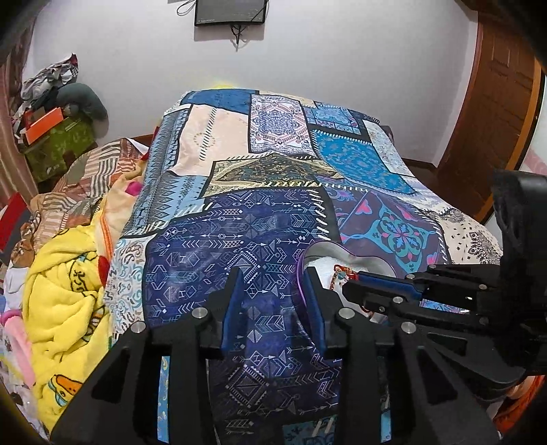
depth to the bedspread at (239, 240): 21 centimeters
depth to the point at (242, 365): 14 centimeters
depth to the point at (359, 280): 14 centimeters
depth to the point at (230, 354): 14 centimeters
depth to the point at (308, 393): 12 centimeters
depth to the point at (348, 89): 120 centimeters
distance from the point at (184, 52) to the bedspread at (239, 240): 133 centimeters
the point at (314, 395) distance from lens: 12 centimeters
